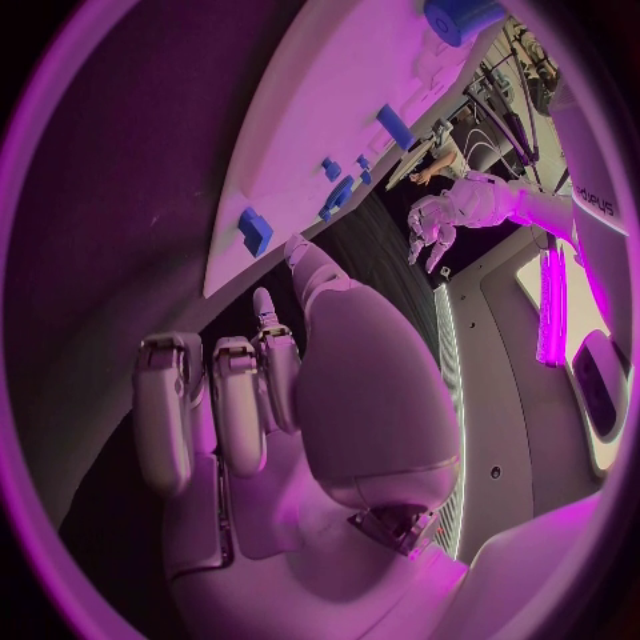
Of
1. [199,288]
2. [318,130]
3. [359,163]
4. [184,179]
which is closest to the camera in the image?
[184,179]

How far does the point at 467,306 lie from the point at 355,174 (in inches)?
97.77

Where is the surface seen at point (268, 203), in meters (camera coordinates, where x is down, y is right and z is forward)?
(-0.079, -0.039, 0.137)

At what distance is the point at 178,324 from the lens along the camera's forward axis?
15.8 centimetres

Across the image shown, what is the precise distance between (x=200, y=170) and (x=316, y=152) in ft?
0.263

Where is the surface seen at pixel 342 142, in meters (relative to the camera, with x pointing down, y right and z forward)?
(-0.119, 0.023, 0.121)

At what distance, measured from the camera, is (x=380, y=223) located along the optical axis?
1928 mm

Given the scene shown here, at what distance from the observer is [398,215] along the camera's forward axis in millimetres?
2395

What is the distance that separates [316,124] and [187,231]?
9.3 cm

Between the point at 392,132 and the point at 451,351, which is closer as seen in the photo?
the point at 392,132

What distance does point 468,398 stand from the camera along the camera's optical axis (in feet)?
4.066

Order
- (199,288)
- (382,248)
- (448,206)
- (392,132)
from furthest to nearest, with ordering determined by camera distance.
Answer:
(382,248), (448,206), (199,288), (392,132)

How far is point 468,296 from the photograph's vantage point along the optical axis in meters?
1.903

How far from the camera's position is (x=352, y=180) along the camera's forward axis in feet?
0.887

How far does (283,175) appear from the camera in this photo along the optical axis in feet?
0.335

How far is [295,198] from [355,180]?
22.1 centimetres

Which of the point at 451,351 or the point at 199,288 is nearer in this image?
the point at 199,288

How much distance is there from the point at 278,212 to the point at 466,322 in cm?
245.7

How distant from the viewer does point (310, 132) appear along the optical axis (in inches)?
3.31

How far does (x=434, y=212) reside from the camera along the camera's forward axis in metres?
0.309

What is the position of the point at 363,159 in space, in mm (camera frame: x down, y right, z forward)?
(-183, 69, 212)

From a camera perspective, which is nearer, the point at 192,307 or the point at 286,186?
the point at 286,186

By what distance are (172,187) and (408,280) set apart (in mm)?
2173
